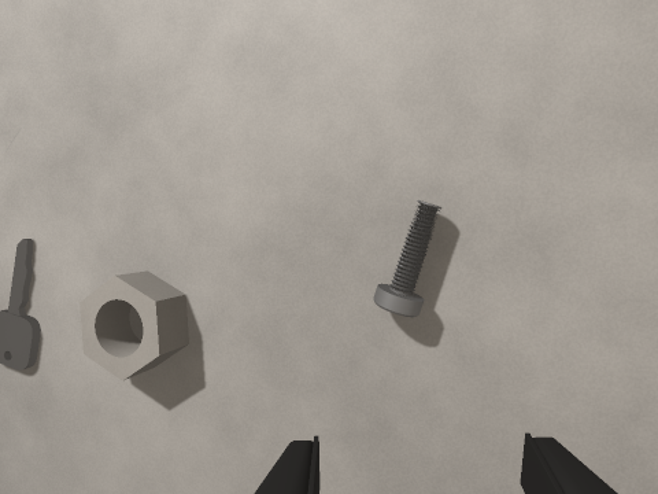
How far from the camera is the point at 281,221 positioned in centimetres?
17.4

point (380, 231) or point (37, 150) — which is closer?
point (380, 231)

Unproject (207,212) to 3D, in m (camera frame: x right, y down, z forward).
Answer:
(-0.044, -0.013, 0.184)

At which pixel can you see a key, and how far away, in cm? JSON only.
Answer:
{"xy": [14, 321], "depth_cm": 21.3}

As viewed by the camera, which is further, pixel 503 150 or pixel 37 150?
pixel 37 150

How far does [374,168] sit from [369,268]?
0.108 feet

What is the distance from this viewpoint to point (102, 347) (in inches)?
7.14

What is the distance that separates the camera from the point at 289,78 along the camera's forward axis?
0.17 m

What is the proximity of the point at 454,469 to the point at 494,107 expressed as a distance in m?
0.12

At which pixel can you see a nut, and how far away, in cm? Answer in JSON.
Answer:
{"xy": [117, 331], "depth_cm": 19.1}

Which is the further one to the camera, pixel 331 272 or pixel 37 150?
pixel 37 150

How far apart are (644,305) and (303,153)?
0.12 meters

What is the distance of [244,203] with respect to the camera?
17.9cm

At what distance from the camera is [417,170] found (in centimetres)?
15.7

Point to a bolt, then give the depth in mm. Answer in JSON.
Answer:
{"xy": [409, 266], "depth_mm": 150}

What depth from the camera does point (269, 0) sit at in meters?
0.17

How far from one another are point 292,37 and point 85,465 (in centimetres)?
18.6

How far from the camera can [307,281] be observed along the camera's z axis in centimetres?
17.2

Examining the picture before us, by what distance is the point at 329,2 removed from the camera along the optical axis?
165 millimetres

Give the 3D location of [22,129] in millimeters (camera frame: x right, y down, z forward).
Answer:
(-124, -48, 211)
